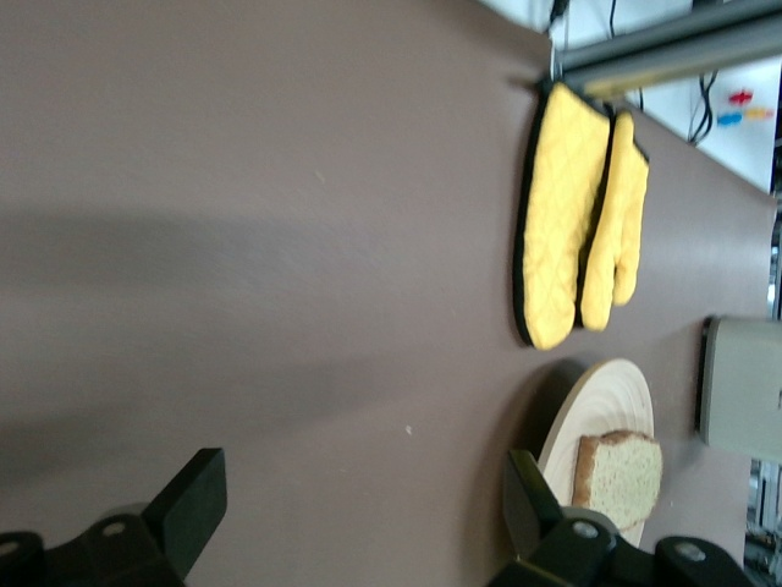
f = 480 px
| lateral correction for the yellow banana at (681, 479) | not in frame |
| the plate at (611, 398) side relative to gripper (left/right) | right |
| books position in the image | not in view |
